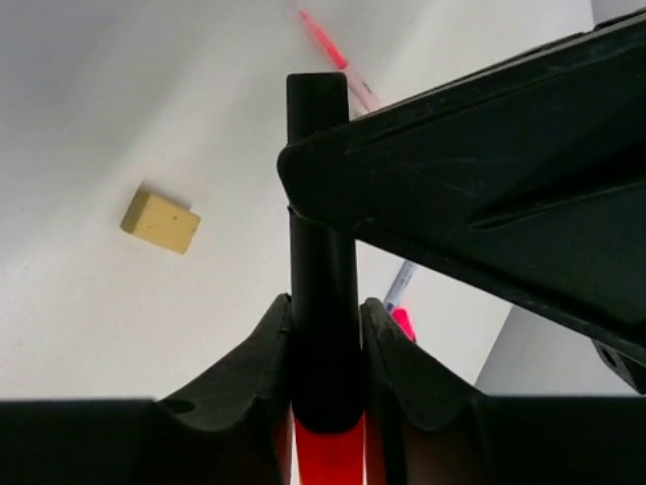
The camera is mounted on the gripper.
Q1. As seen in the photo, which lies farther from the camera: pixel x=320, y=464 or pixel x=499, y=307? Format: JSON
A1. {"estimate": "pixel x=499, y=307"}

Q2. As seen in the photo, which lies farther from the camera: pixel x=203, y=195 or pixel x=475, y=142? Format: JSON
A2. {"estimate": "pixel x=203, y=195"}

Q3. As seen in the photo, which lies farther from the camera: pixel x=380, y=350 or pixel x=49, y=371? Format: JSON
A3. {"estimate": "pixel x=49, y=371"}

